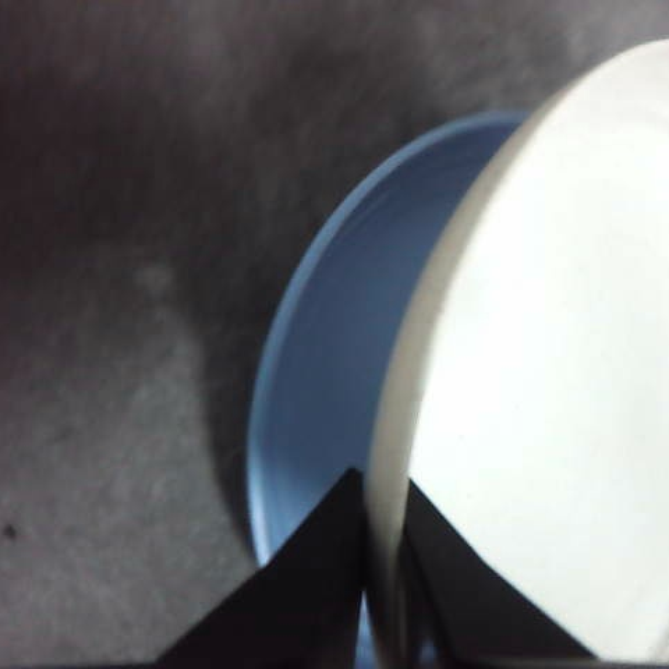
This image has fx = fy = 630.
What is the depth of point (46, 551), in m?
0.156
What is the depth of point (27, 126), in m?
0.149
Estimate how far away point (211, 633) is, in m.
0.072
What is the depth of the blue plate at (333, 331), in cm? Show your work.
Physical span ≈ 12.4 cm
Opposite edges: (254, 536), (439, 128)
Span in pixels = √((439 - 254)² + (536 - 128)²) = 448 px
Distance = focal length × physical span / span in pixels = 630 × 12.4 / 448 = 17.4 cm
